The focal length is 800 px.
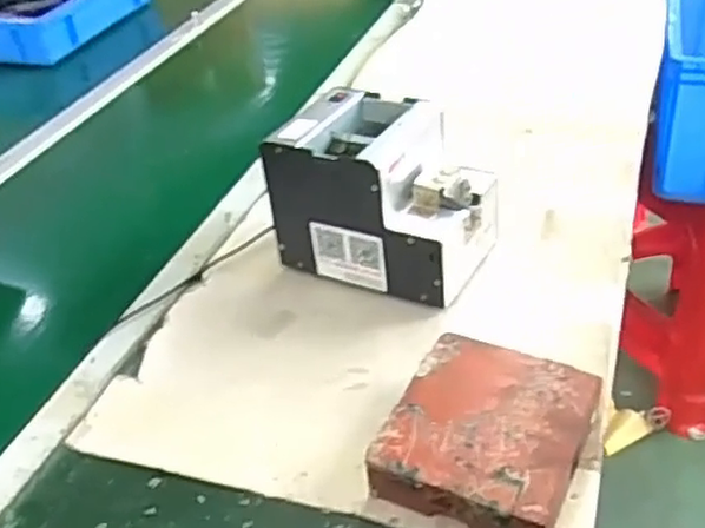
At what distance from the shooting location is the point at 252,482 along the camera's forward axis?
1.945ft

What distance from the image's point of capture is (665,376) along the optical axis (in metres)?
1.44

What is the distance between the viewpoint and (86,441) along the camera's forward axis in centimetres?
63.8

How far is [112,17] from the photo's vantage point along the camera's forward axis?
140.6cm

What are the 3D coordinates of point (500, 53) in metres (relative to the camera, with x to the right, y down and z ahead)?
(0.220, -0.313, 1.186)

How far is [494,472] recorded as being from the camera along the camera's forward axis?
0.53 meters

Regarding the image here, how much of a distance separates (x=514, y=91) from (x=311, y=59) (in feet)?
3.84

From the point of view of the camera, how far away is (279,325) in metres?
0.73

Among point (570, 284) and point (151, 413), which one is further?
point (570, 284)

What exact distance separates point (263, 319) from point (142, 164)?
3.736 ft

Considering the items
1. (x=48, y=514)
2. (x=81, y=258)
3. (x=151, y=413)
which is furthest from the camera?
(x=81, y=258)

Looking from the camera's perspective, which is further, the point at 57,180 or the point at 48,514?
the point at 57,180

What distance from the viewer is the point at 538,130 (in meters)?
1.02

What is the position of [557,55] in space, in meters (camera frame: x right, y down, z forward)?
(0.302, -0.307, 1.174)

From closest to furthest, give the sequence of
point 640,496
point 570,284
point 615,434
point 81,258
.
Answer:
point 570,284 → point 640,496 → point 615,434 → point 81,258

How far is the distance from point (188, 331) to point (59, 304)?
1.07 meters

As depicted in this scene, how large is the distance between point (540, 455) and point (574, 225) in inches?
13.38

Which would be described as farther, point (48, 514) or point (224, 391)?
point (224, 391)

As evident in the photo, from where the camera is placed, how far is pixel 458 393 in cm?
58.8

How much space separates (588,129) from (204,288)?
20.85 inches

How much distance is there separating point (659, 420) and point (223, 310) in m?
1.05

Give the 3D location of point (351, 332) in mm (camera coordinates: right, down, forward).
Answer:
(0, 62, 715)

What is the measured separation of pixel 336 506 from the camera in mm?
569
